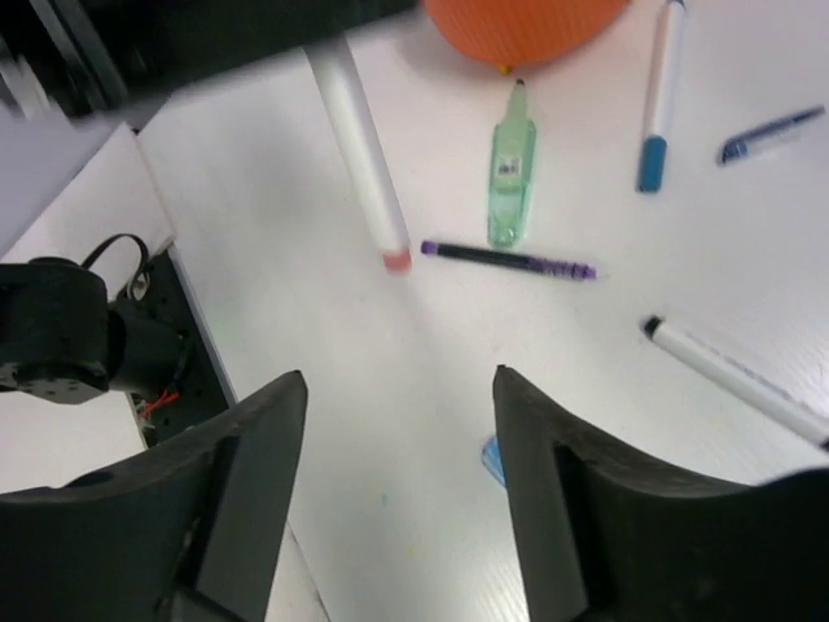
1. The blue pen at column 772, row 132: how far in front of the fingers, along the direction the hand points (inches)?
6.5 in.
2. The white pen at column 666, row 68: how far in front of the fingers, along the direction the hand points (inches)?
8.6 in.
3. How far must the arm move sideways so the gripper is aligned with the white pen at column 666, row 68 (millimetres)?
Best guess: 152 mm to the right.
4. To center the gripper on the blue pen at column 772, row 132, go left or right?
That's right.
